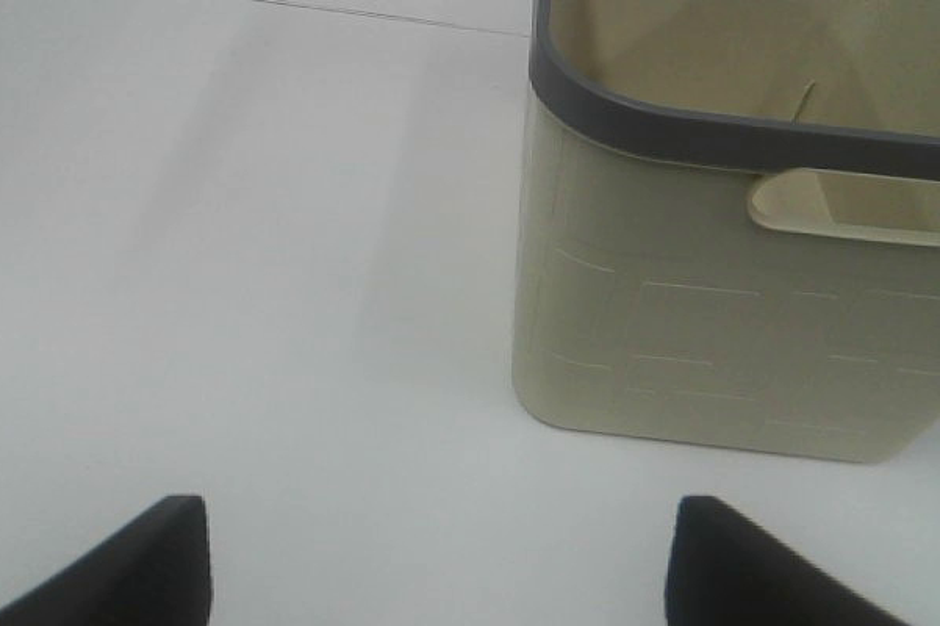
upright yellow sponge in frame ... N
approach-axis distance from the jaw tips to the beige basket at (692, 329) ... 21.8 centimeters
